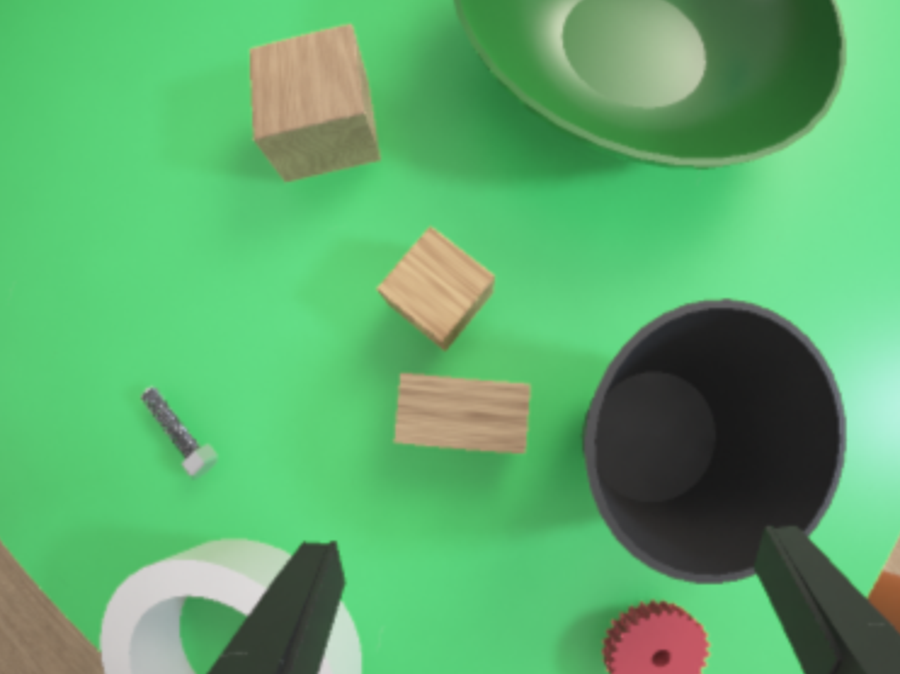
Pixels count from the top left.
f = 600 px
### Approach-axis distance from fingertips to the block at 462,413, please.
Around 120 mm to go.

### How far is it from the fingertips to the gear at 648,636?
About 160 mm straight-line.

### quick check: the bolt at 180,435 left or right of the tool tip
Left, no doubt.

